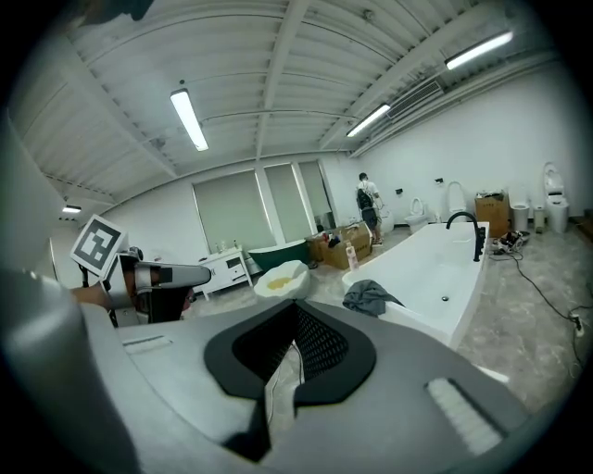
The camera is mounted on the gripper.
Is the cloth at (371, 295) nearer to the camera than the spot at (323, 225), or the other way round? Tell me briefly.
The cloth at (371, 295) is in front.
Say which is nearer to the lens: the spot at (269, 281) or the spot at (221, 153). Tell me briefly.
The nearer one is the spot at (269, 281).
Figure out whether the spot at (371, 193) or the spot at (364, 240) is nearer the camera. Tell me briefly.
the spot at (364, 240)
Tell me the distance from the viewpoint to the spot at (203, 247). Tell me briefly.
The spot at (203, 247) sits about 270 centimeters away.
How far is the cloth at (371, 295) to the spot at (371, 193)? Tell me briefly.
approx 294 centimeters
Determine whether the spot at (258, 239) is positioned at a distance of less than 500 centimeters from the camera. Write 1 for yes and 0 for no.
1
